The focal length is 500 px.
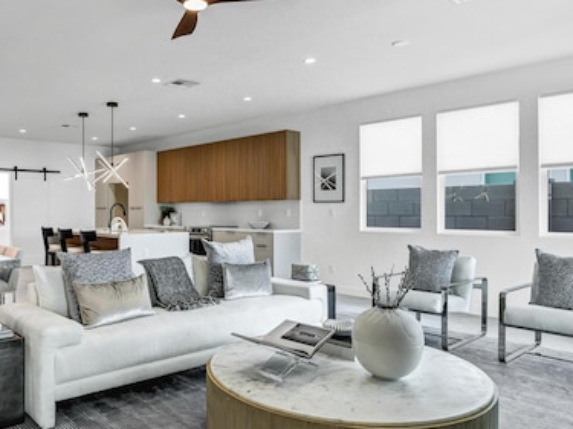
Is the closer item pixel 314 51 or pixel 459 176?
pixel 314 51

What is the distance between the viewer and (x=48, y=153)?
10205 mm

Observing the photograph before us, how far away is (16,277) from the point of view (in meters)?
4.73

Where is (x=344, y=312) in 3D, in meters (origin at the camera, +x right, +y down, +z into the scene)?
(0.65, 1.15, 6.01)

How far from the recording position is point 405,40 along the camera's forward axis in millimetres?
4794

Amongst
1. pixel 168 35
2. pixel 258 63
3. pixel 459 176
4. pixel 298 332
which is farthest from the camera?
pixel 459 176

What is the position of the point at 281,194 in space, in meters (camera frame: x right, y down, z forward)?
(-0.11, -0.31, 7.89)

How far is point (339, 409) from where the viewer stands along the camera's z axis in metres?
2.11

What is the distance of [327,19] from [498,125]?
289 cm

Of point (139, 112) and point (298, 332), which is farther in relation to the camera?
point (139, 112)

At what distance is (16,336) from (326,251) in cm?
538

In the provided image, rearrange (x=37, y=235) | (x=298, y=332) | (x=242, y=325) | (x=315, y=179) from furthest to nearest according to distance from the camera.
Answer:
(x=37, y=235) → (x=315, y=179) → (x=242, y=325) → (x=298, y=332)

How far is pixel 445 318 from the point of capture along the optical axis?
15.1ft

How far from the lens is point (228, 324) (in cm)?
361

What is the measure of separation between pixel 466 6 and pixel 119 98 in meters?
4.43

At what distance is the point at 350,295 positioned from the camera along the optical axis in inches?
284

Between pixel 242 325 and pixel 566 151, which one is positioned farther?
pixel 566 151

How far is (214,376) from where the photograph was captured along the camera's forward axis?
2.45 metres

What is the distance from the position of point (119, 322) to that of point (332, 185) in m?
4.87

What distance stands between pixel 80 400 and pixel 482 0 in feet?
13.2

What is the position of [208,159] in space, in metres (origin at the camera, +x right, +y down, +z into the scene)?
(-1.44, -1.00, 8.94)

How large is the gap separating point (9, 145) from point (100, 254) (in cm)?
774

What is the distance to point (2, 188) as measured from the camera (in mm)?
9598
